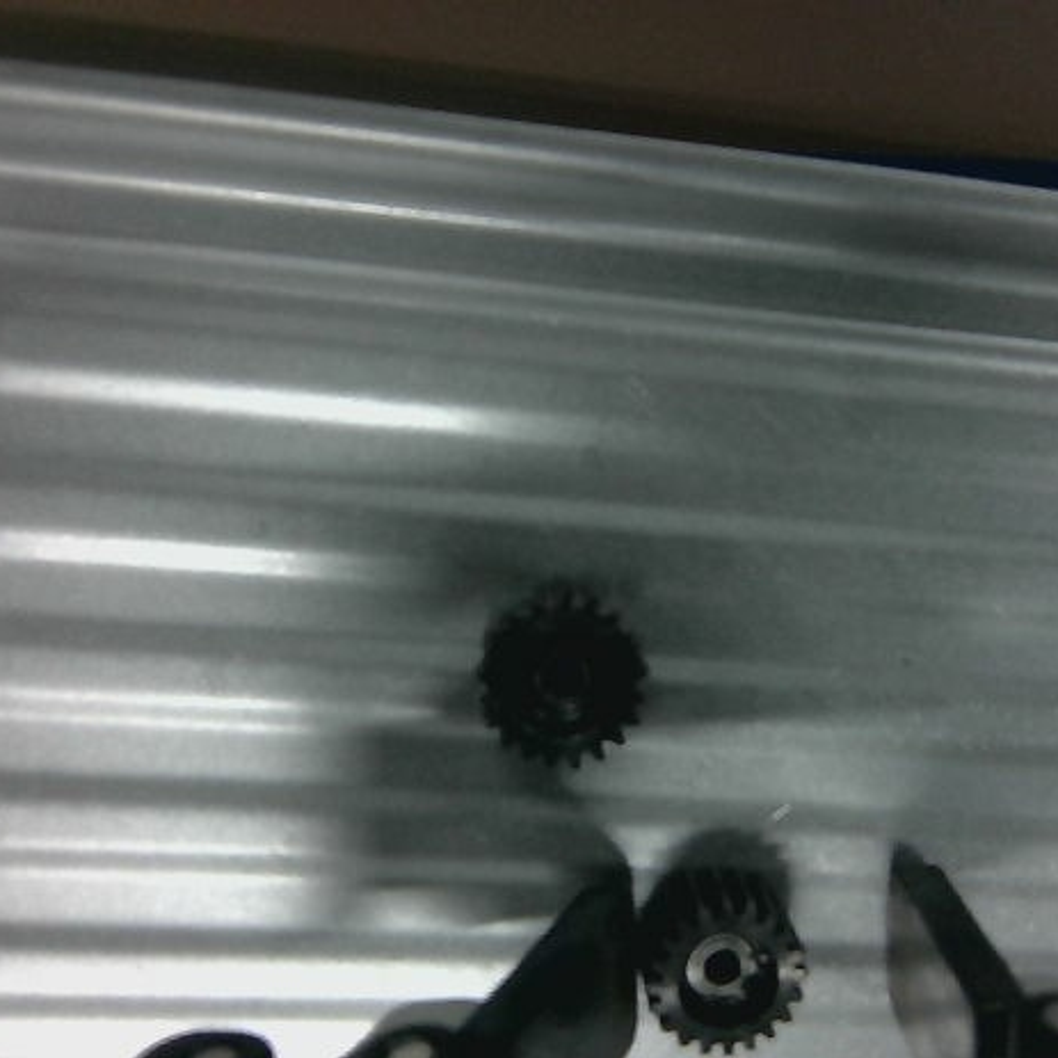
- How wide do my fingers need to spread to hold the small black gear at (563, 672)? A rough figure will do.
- 19 mm.
